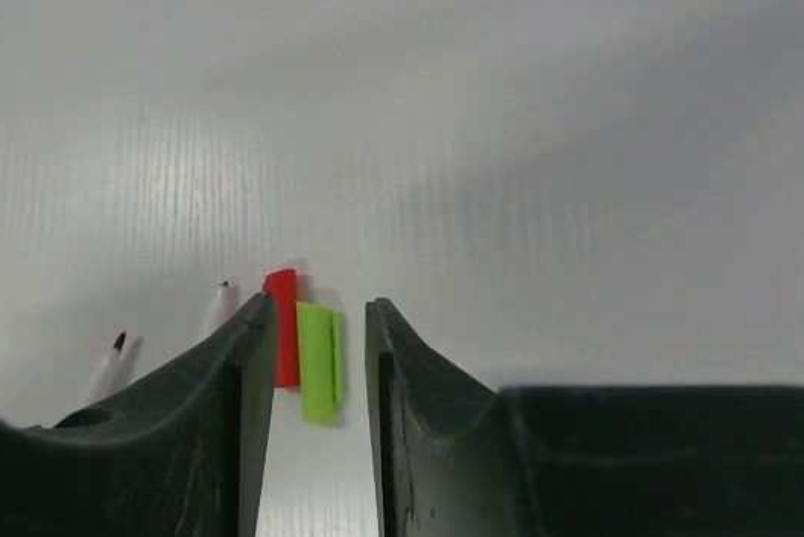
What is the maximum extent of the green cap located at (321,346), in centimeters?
4.0 centimeters

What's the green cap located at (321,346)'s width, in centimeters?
1.5 centimeters

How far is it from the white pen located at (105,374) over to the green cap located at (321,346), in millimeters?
95 millimeters

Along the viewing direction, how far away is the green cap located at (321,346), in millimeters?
210 millimeters

